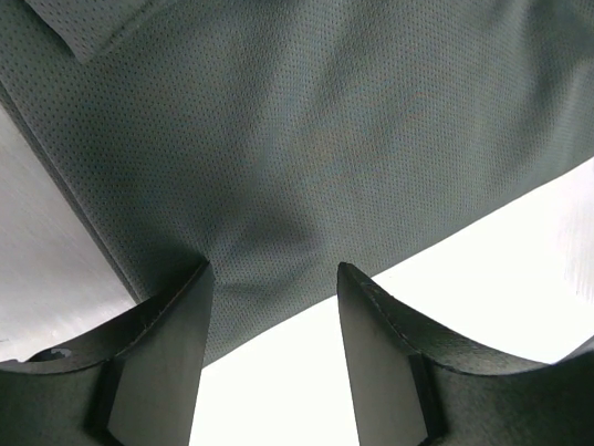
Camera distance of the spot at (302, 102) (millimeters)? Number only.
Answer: 136
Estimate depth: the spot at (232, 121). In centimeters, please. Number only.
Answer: 12.6
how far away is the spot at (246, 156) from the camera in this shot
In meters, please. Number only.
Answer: 0.134
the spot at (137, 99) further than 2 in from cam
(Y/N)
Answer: Y
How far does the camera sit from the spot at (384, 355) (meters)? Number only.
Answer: 0.086
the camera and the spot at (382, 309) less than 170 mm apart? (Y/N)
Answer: Y
